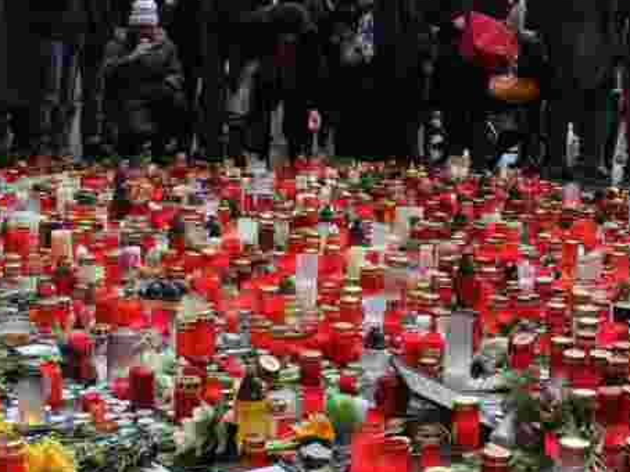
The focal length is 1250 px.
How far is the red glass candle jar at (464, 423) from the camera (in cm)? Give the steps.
Endpoints: (465, 395), (466, 451)
Real span: about 16.9 cm
Span in the image = sqrt((466 - 465)^2 + (451 - 395)^2) = 56 px
Depth = focal length * real span / span in the image = 1250 * 16.9 / 56 = 377.2 cm
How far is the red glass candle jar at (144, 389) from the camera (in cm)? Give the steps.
Endpoints: (142, 364), (142, 409)
Real span: about 14.4 cm
Span in the image = 409 - 364 = 45 px
Depth = focal length * real span / span in the image = 1250 * 14.4 / 45 = 400.0 cm
